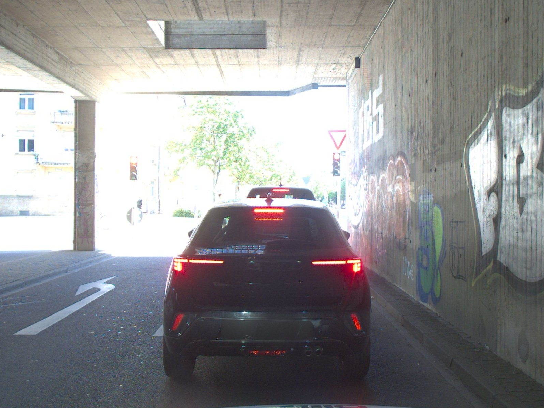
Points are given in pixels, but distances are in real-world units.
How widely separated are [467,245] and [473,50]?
2.08m

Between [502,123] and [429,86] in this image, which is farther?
[429,86]

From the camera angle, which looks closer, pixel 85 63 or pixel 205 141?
pixel 85 63

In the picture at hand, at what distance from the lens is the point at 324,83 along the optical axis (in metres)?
16.5

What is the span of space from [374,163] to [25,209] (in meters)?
43.0

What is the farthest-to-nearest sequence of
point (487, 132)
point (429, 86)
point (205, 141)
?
point (205, 141), point (429, 86), point (487, 132)

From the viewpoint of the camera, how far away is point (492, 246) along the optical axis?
5423mm

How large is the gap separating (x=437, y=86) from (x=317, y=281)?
409cm

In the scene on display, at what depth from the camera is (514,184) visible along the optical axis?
4951mm

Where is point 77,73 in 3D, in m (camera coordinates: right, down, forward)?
(-4.88, -3.12, 13.97)

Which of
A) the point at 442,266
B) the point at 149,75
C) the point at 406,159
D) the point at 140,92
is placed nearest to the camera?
the point at 442,266

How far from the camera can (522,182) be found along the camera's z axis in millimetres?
4799

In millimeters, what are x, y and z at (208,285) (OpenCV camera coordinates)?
(-511, 630, 4486)

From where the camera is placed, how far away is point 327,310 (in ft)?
14.0

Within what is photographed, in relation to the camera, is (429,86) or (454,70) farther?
(429,86)

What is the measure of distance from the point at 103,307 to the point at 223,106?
1885 inches

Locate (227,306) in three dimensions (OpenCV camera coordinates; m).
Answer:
(-0.34, 0.76, 4.31)

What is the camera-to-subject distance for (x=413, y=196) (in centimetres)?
851

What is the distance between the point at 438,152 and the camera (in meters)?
7.23

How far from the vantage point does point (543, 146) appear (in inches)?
174

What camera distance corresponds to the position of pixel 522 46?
478 cm

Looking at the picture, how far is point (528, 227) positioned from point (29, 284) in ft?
27.5

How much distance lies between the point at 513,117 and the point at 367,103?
25.6 feet
